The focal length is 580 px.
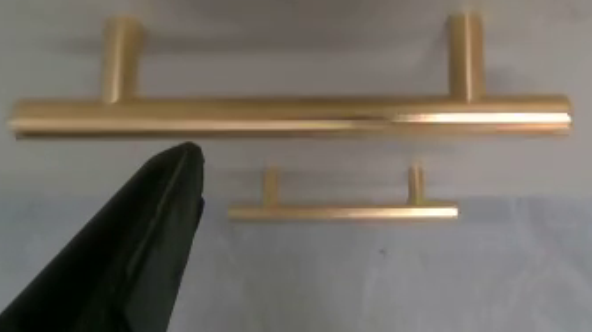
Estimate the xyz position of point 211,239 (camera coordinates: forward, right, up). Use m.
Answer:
(0.590, -0.082, -0.073)

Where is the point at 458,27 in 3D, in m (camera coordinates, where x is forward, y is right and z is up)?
(0.184, 0.053, 0.046)

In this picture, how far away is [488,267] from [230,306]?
25.4cm

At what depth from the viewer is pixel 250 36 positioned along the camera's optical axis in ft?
0.68

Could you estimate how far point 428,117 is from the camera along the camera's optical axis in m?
0.18

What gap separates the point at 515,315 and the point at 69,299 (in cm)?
51.0

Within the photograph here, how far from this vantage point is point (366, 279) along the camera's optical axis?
55.3cm

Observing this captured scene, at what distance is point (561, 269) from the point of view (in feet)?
1.71

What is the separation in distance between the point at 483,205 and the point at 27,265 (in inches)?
18.34

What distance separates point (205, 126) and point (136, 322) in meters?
0.10

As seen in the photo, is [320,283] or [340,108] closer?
[340,108]

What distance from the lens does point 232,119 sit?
0.18 metres

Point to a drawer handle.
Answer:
[290,119]

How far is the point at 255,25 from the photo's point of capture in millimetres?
200

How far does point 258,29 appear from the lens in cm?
20.3

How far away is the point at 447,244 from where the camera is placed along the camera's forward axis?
543mm
